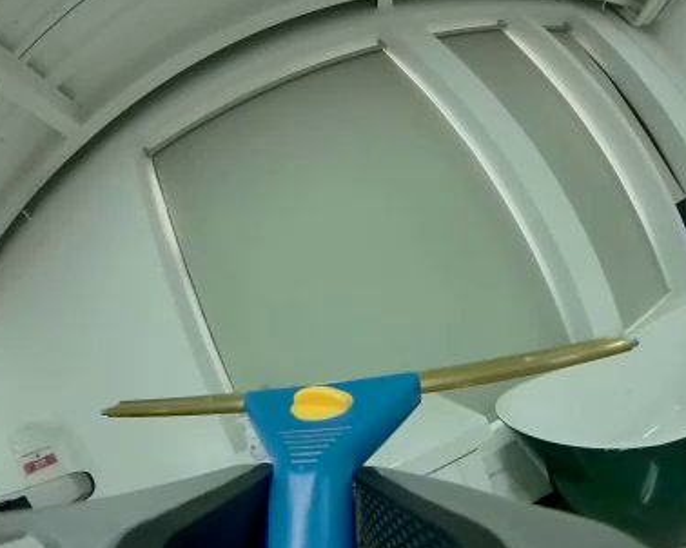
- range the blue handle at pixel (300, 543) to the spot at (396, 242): 1189 mm.
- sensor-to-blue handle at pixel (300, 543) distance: 61 mm.
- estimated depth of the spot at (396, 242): 1202 mm.
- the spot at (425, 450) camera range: 490 mm.
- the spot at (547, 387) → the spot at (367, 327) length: 761 mm.
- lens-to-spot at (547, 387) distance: 863 mm.
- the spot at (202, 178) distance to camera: 1306 mm.
